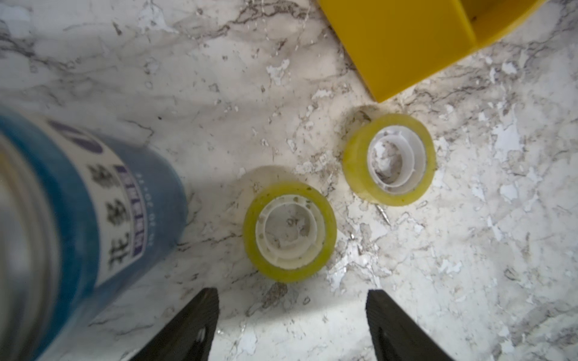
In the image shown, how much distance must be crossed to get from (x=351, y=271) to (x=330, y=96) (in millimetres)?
103

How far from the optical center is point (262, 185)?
11.8 centimetres

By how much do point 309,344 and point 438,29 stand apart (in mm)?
159

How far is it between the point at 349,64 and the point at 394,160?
6.4 centimetres

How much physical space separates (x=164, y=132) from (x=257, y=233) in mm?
71

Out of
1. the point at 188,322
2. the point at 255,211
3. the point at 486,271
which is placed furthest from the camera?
the point at 486,271

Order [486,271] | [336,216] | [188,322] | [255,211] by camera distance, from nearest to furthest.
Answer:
[188,322] → [255,211] → [336,216] → [486,271]

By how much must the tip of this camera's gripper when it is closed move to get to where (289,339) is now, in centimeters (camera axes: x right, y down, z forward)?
(-0.2, 3.7, 2.6)

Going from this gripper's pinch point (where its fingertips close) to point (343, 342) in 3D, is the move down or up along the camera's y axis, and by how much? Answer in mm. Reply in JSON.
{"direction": "down", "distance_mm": 43}

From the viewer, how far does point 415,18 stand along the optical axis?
0.259ft

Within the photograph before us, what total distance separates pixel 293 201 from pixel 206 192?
4.9cm

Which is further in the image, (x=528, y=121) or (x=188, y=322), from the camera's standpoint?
(x=528, y=121)

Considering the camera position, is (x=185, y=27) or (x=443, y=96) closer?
(x=185, y=27)

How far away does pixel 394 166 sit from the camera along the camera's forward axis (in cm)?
13.3

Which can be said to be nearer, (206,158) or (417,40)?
(417,40)

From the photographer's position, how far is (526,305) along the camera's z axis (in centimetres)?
15.4

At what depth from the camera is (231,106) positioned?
11.4 cm

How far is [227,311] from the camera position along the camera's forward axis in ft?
0.378

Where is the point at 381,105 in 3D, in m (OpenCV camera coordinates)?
(0.058, -0.048, 0.130)

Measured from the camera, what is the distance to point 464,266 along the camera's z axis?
143 mm

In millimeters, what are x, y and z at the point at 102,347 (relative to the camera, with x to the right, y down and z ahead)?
(-97, 79, 104)

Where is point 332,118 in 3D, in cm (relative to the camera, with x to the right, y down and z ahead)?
(2.5, -3.8, 12.5)

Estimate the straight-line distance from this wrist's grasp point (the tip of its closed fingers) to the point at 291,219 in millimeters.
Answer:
40

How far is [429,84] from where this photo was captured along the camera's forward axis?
5.37 inches

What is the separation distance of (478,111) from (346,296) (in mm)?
151

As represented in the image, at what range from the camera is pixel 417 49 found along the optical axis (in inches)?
3.38

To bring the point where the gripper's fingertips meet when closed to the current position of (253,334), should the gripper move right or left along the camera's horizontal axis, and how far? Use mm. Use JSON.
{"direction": "left", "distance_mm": 23}
